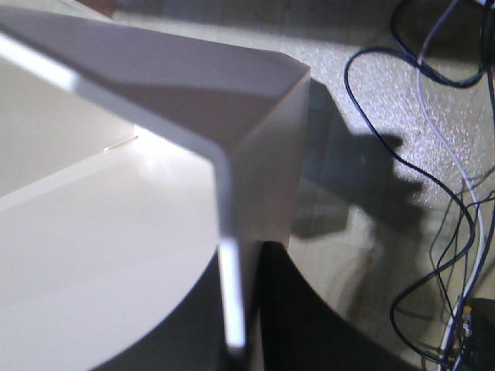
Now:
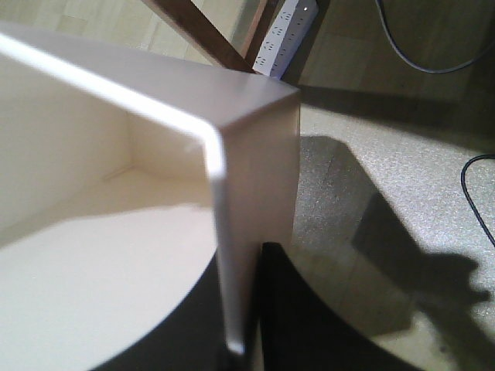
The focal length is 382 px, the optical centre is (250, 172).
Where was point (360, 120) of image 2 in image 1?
[234, 30]
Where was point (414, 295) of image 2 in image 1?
[314, 207]
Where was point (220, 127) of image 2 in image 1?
moved
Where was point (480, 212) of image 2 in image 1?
[366, 112]
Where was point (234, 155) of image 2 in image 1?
moved
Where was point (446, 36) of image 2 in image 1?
out of view
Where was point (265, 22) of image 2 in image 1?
out of view
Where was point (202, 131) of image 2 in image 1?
moved
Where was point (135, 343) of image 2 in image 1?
on the gripper
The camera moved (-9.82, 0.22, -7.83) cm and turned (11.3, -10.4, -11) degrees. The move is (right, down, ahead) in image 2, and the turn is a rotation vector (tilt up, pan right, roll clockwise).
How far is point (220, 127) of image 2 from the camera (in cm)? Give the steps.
Same point in image 1: it moved, so can't triangulate
Depth ~ 9.2 cm
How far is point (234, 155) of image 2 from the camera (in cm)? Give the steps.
Same point in image 1: it moved, so can't triangulate
Depth ~ 10.0 cm
